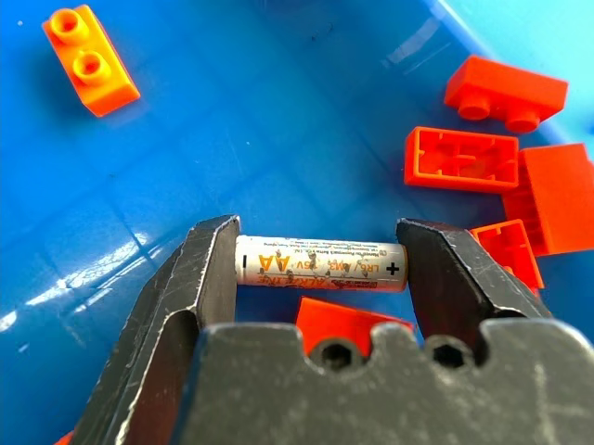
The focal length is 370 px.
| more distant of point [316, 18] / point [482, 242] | point [316, 18] |
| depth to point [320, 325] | 0.10 m |
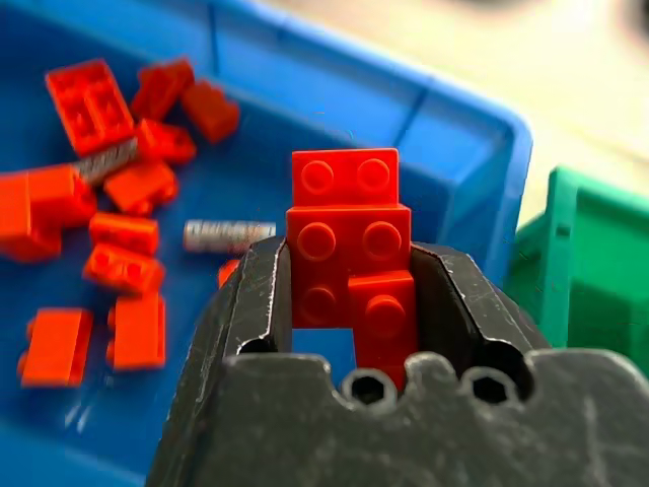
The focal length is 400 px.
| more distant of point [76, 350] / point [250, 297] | point [76, 350] |
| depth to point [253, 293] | 0.07 m |
